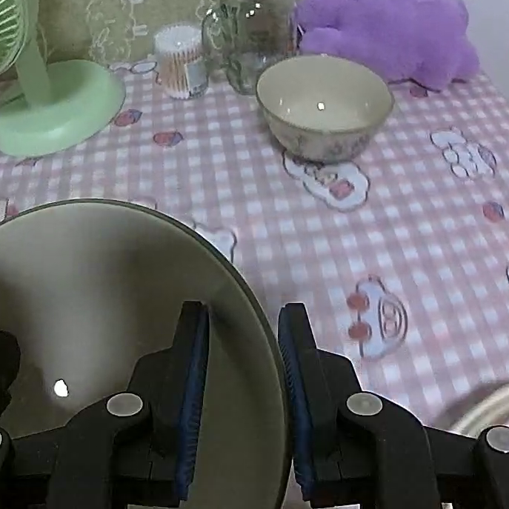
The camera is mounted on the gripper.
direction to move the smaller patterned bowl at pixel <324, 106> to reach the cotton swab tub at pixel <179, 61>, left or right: left
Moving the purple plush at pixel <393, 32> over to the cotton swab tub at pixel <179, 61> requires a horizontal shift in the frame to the left.
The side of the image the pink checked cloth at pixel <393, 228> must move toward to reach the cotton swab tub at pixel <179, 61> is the left.
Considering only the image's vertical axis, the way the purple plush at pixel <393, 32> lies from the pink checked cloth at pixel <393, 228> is up.
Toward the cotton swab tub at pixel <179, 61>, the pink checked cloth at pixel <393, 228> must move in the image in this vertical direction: up.
